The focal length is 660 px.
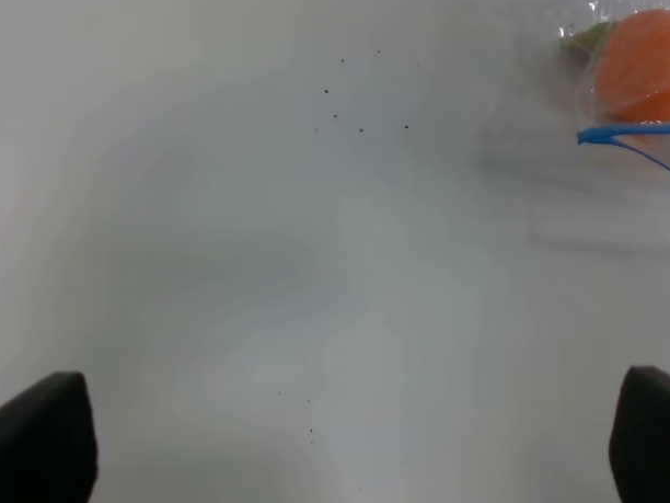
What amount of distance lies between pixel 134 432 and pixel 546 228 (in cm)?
25.2

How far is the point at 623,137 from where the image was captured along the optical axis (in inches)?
16.76

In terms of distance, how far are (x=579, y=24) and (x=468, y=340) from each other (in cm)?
26.9

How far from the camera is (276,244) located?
378 mm

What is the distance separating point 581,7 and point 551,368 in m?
0.289

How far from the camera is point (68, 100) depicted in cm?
42.8

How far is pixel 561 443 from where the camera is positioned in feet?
1.063

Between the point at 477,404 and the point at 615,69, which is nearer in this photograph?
the point at 477,404

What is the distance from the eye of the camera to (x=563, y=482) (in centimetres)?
31.4

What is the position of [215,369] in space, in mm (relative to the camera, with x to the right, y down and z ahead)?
(-61, 60, 338)

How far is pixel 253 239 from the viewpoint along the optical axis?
0.379 meters

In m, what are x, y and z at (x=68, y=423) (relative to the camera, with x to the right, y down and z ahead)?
(-0.045, 0.029, 0.113)

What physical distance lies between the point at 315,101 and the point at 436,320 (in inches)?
6.71

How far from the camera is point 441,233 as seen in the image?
1.263 feet

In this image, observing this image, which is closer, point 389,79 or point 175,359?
point 175,359

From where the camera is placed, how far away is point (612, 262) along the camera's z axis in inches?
14.95

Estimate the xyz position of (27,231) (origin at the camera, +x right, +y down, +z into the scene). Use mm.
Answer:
(-172, -11, 377)

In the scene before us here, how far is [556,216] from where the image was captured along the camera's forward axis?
395 mm

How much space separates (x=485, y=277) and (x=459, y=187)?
0.063m

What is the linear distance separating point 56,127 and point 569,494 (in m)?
0.356
